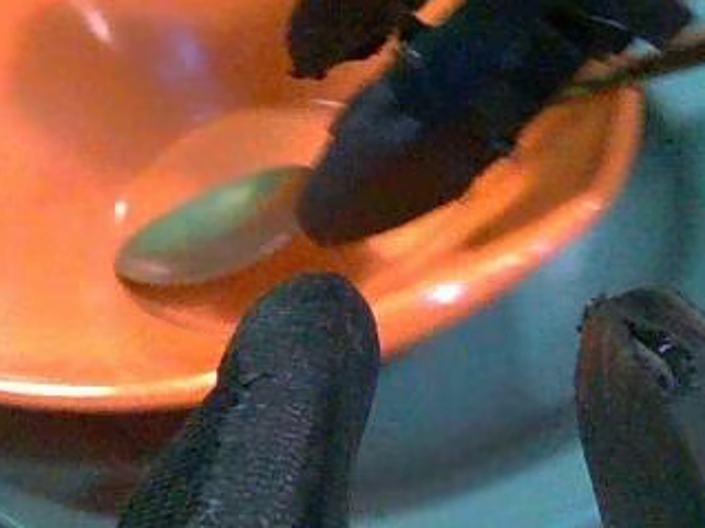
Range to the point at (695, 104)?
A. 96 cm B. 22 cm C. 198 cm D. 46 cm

B

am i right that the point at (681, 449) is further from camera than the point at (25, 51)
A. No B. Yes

A

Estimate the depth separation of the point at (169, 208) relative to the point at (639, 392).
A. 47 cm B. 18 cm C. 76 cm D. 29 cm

B

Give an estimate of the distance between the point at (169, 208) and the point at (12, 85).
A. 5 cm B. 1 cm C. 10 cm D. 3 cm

A

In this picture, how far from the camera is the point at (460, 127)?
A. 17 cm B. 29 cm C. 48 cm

A

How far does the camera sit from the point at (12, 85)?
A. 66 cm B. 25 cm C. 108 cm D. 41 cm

B

